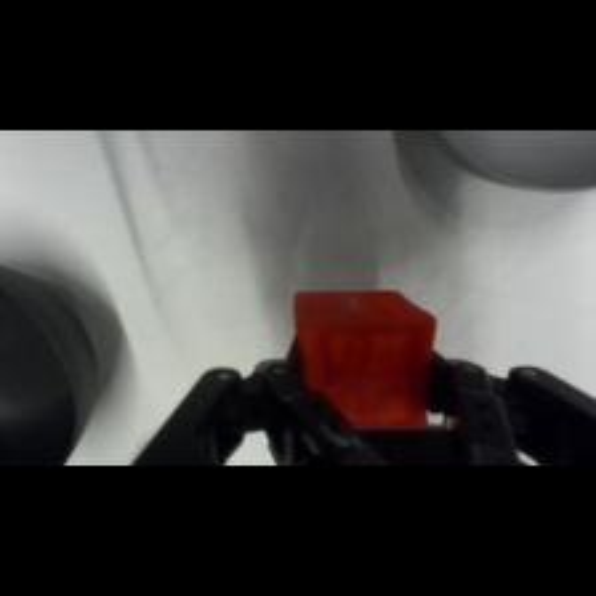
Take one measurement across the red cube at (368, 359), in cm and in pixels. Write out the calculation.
Actual size ≈ 5.2 cm
Opposite edges: (301, 359), (429, 359)
Size in pixels = 429 - 301 = 128 px
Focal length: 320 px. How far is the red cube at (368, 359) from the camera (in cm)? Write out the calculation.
Distance from the camera = focal length · actual size / size in pixels = 320 · 5.2 / 128 = 13.0 cm
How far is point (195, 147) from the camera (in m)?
0.22
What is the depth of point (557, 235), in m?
0.22
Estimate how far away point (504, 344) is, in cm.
24.2
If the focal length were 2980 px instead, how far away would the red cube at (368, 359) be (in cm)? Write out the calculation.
Distance from the camera = focal length · actual size / size in pixels = 2980 · 5.2 / 128 = 121.1 cm
